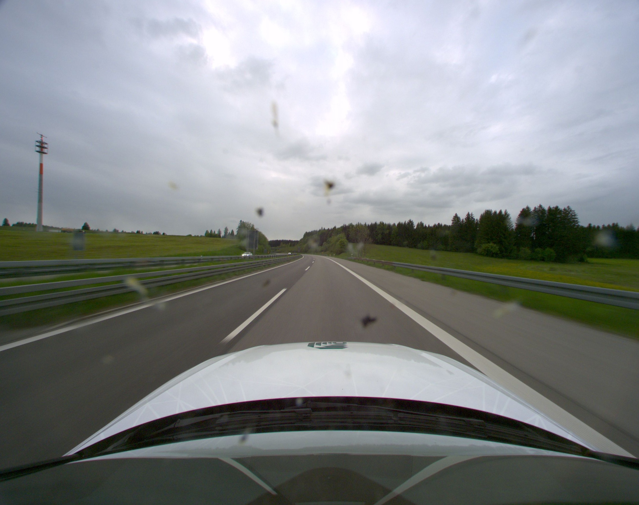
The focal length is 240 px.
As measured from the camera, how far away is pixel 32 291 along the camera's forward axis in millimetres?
5476

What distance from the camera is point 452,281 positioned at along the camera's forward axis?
34.9 ft

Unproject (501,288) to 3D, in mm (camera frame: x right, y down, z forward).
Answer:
(5742, 1198, 7720)

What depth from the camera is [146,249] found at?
65.0 m

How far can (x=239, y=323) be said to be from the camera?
5.34 m

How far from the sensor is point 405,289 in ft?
32.2

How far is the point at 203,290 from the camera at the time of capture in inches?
408

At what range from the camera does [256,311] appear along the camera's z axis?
644 cm

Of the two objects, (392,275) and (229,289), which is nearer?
(229,289)

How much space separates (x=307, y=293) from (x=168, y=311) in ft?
14.7

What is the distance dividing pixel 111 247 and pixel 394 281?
75.1 m

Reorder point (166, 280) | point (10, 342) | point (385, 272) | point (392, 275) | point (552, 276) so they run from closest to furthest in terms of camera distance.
point (10, 342) → point (166, 280) → point (392, 275) → point (385, 272) → point (552, 276)

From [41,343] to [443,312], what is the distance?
327 inches

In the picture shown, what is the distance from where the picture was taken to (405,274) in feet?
52.4

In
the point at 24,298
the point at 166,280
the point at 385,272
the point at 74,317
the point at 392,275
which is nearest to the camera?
the point at 24,298

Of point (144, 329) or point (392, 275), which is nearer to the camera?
point (144, 329)

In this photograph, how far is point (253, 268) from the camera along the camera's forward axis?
20742 mm

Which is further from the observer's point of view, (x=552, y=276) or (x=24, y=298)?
(x=552, y=276)

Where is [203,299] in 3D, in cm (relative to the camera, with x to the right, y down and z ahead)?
(-415, 166, 821)

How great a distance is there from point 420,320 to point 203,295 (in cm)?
786

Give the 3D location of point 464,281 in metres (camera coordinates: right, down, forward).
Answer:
(5.74, 1.25, 9.79)

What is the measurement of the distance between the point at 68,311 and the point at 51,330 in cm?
82

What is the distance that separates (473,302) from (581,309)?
220cm
